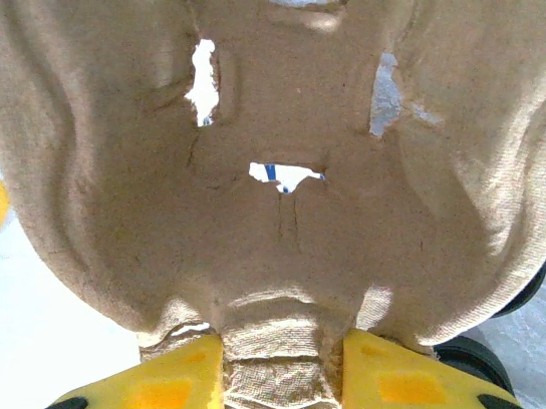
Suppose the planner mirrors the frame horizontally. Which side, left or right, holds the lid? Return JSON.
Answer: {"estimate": "left"}
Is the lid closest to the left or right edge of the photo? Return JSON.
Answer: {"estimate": "right"}
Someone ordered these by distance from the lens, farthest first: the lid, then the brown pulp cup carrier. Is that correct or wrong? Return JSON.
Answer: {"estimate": "correct"}
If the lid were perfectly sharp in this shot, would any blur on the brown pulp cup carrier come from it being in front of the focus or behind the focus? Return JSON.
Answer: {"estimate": "in front of the focus"}
